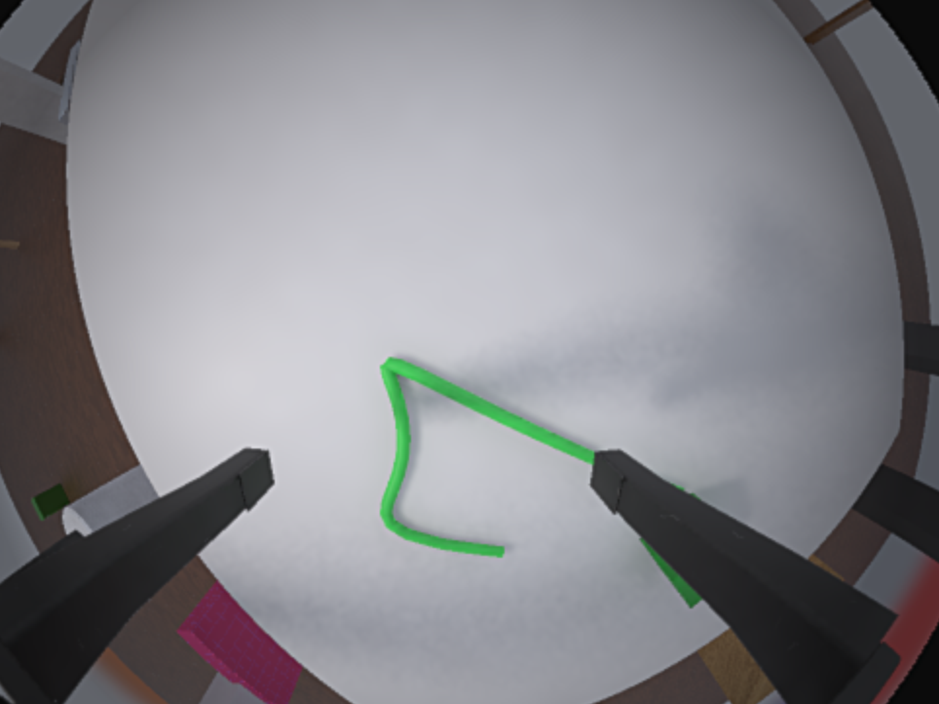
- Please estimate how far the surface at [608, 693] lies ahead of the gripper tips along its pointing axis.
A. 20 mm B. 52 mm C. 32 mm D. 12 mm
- B
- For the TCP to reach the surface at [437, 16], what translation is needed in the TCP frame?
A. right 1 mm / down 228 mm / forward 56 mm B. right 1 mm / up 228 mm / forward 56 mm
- B
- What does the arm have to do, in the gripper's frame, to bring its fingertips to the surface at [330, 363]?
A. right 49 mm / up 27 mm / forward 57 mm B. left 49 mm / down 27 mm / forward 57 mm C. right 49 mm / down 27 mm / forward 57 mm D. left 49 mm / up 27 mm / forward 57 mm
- D
